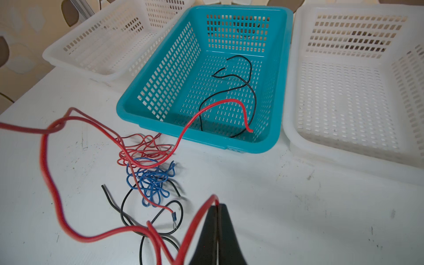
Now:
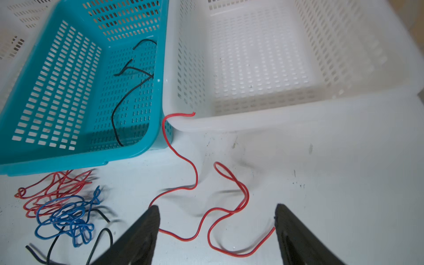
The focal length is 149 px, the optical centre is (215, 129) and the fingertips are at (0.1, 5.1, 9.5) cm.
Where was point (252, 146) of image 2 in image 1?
[328, 185]
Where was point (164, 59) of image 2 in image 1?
[286, 83]
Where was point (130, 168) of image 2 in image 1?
[204, 157]
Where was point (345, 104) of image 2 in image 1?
out of view
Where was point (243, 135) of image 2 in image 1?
[320, 171]
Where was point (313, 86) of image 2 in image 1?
[403, 154]
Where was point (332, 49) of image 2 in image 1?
out of view
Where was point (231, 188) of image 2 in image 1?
[300, 217]
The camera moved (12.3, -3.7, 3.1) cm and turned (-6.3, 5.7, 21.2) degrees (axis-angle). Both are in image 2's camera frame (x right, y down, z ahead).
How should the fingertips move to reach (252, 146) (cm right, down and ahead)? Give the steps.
Same point in image 1: (328, 185)
Lens distortion: small
Without the rotation = (328, 185) rotated by (6.3, -5.7, -21.2) degrees = (313, 127)
Shift in x = 313 − 252 = 61 px
Pixels from centre = 313 − 215 = 98 px
Depth = (focal length × move right − pixels from centre × move ahead) ÷ shift = (149 × 12.3 − 98 × 3.1) ÷ 61 = (1832.7 − 303.8) ÷ 61 = 1528.9 ÷ 61 = 25.1 cm
Right of the camera ≈ 6.2 cm
Down from the camera ≈ 2.7 cm
Offset = (right, down, depth) − fingertips = (6.2, 2.7, 25.1) − (0.1, 5.1, 9.5) = (6.1, -2.4, 15.6) cm
If I closed now, would that point be between the fingertips? no
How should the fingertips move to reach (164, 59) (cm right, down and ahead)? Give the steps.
Same point in image 1: (286, 83)
Lens distortion: small
Without the rotation = (286, 83) rotated by (6.3, -5.7, -21.2) degrees = (248, 46)
Shift in x = 248 − 164 = 84 px
Pixels from centre = 248 − 215 = 33 px
Depth = (focal length × move right − pixels from centre × move ahead) ÷ shift = (149 × 12.3 − 33 × 3.1) ÷ 84 = (1832.7 − 102.3) ÷ 84 = 1730.4 ÷ 84 = 20.6 cm
Right of the camera ≈ -7.0 cm
Down from the camera ≈ -9.0 cm
Offset = (right, down, depth) − fingertips = (-7.0, -9.0, 20.6) − (0.1, 5.1, 9.5) = (-7.1, -14.1, 11.1) cm
If I closed now, would that point be between the fingertips? no
